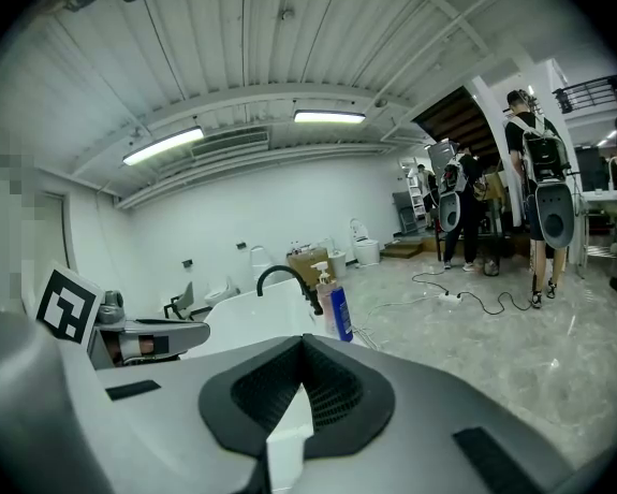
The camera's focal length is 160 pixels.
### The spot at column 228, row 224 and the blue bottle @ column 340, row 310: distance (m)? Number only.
2.96

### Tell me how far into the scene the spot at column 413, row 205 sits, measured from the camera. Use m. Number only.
3.90

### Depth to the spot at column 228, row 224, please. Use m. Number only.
2.86

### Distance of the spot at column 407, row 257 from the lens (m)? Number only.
2.80

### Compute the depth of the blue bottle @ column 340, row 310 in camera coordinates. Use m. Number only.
0.45

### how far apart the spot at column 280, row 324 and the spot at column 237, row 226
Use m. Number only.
2.22

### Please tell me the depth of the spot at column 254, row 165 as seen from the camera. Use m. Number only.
2.94

